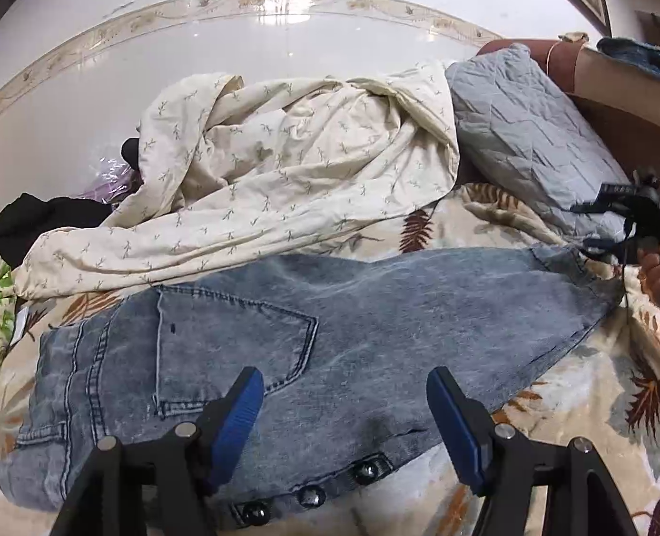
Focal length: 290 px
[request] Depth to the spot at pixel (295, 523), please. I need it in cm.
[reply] 10.6 cm.
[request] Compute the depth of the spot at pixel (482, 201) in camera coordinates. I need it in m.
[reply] 0.511 m.
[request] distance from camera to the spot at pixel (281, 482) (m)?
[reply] 0.119 m.
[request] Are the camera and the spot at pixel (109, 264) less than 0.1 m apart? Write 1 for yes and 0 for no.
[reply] 0
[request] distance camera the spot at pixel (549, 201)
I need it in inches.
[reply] 15.3 in.
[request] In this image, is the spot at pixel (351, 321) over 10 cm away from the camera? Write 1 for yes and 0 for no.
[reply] 1
